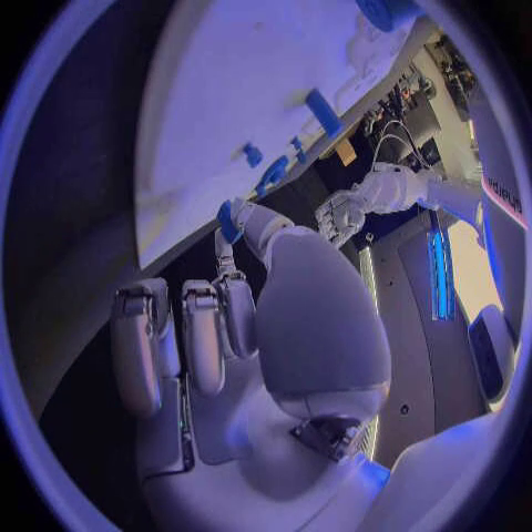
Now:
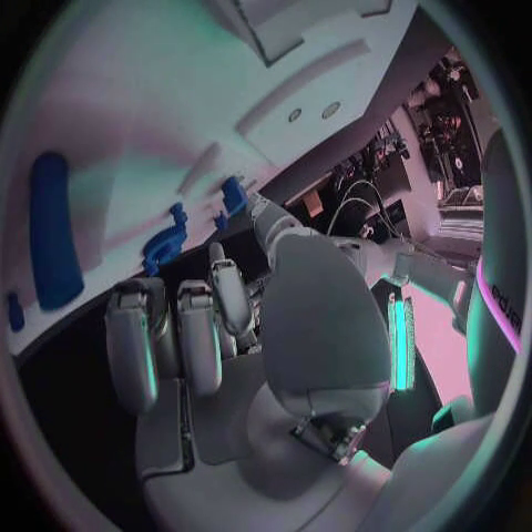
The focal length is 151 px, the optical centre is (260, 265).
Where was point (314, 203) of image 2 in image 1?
[347, 151]
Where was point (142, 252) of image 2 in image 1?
[261, 176]
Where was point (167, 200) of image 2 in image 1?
[296, 133]
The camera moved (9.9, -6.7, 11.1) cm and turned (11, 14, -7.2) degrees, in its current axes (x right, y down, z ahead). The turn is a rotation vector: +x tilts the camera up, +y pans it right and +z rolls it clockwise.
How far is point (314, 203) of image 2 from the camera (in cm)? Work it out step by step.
In image 1: (347, 151)
Lens distortion: too large to triangulate
Depth ≈ 179.7 cm
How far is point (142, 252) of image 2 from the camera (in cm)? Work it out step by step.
In image 1: (261, 176)
Lens distortion: too large to triangulate
Depth ≈ 15.4 cm
